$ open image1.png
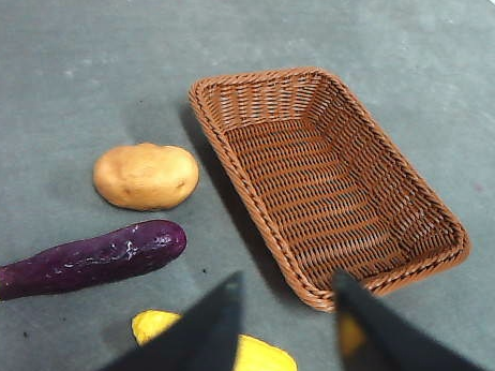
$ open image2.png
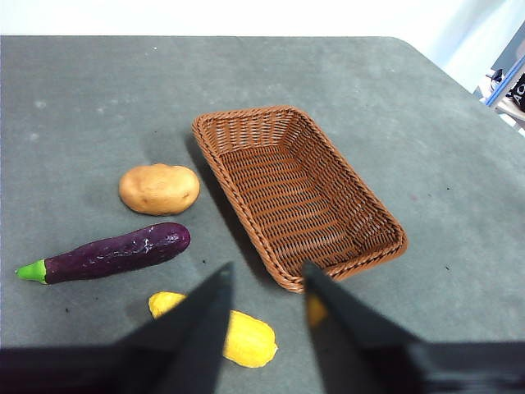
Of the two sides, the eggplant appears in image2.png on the left.
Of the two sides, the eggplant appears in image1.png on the left.
